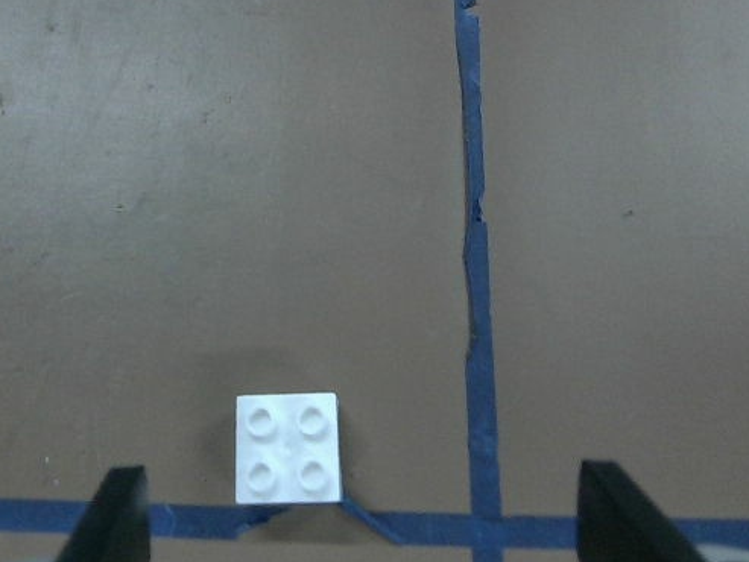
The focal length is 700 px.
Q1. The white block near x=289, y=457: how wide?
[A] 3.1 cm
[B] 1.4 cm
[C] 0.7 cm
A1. [A] 3.1 cm

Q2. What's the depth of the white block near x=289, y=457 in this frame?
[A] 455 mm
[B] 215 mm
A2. [B] 215 mm

